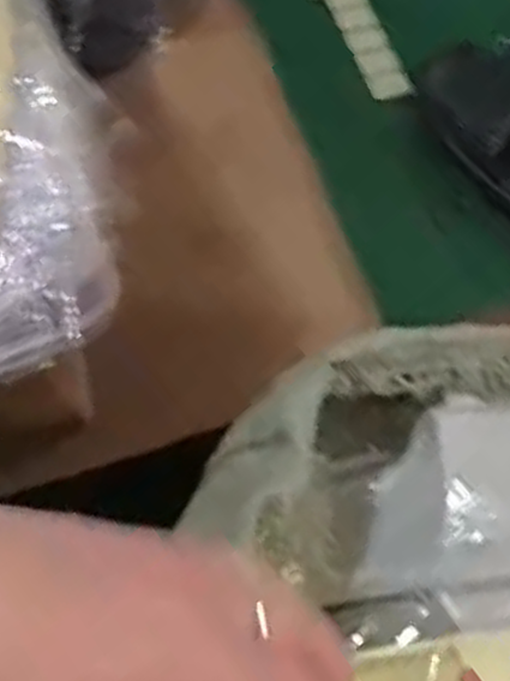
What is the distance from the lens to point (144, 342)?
821 mm

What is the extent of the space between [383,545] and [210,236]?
0.300m

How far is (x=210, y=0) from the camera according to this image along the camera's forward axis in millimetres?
978

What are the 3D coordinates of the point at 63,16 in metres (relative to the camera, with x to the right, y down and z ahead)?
(-0.202, -0.338, 0.915)

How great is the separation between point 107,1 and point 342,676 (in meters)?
0.803

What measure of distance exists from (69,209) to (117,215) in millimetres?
40

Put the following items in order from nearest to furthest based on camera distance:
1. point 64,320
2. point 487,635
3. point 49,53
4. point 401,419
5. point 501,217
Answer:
point 64,320, point 49,53, point 487,635, point 401,419, point 501,217

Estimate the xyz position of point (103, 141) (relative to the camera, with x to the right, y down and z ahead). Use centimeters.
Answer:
(-10.8, -14.1, 63.5)

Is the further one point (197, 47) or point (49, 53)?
point (197, 47)

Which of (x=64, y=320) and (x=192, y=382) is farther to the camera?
(x=192, y=382)

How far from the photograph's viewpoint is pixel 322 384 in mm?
688

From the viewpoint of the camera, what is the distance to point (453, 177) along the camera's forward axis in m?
0.892

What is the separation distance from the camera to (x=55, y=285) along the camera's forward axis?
22.98 inches

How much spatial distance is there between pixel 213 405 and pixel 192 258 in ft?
0.431

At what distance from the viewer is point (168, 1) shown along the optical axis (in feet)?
3.137

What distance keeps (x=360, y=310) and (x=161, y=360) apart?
0.637 ft

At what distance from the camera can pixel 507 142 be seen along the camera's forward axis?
87.4 cm

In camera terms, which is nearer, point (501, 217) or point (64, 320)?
point (64, 320)

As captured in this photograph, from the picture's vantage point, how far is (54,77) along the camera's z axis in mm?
612

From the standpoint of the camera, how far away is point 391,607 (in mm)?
690

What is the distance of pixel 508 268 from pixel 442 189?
0.100 m

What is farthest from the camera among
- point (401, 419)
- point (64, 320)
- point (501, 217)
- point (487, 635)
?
point (501, 217)

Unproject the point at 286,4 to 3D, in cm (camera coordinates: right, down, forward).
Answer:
(3.5, -37.5, 97.8)
